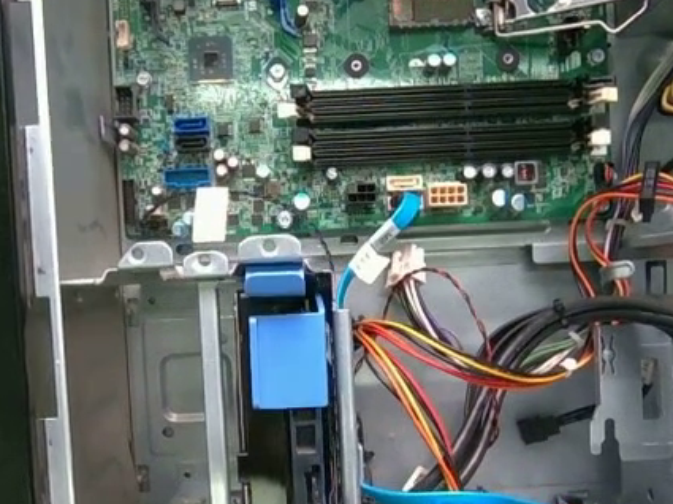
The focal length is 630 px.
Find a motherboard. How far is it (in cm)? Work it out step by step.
Position in the image: (312, 64)
Edges: (114, 75), (605, 75)
Span in pixels = 605 - 114 = 491 px
Actual span ≈ 24.4 cm
Depth = focal length · actual span / span in pixels = 630 · 24.4 / 491 = 31.3 cm
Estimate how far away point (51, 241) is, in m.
0.164
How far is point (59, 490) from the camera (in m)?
0.167
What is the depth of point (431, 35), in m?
0.310
